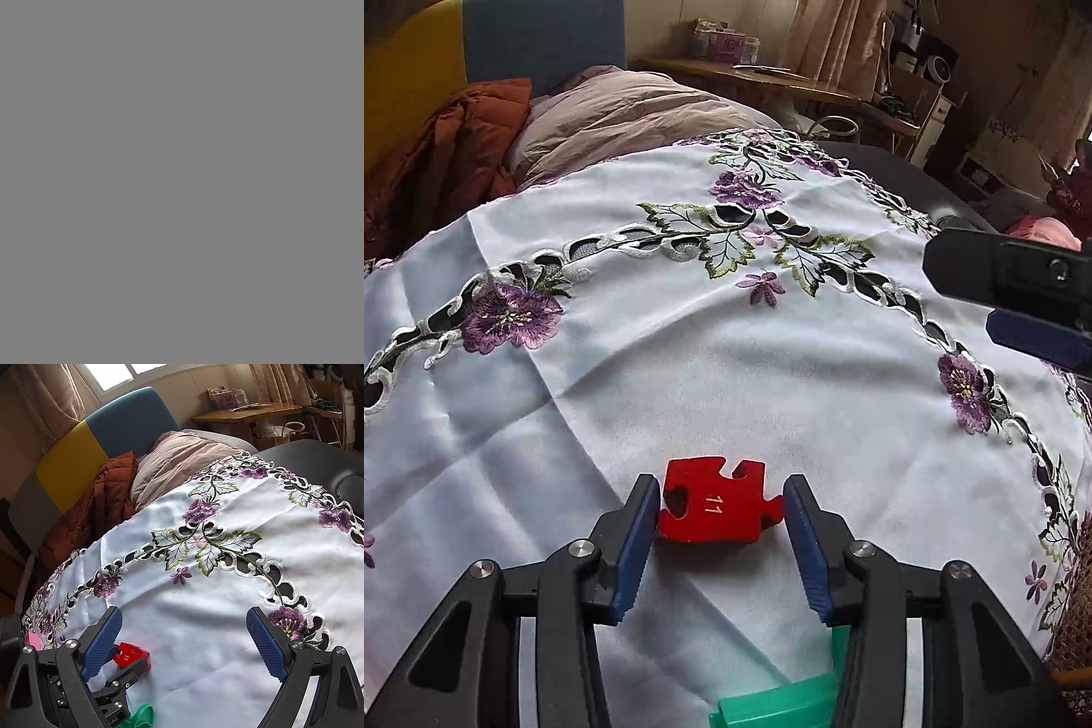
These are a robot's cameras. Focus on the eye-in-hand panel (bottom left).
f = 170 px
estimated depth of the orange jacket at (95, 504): 0.543 m
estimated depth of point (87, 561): 0.353 m
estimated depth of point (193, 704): 0.122 m
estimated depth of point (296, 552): 0.183 m
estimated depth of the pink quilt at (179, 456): 0.466 m
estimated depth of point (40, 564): 0.700 m
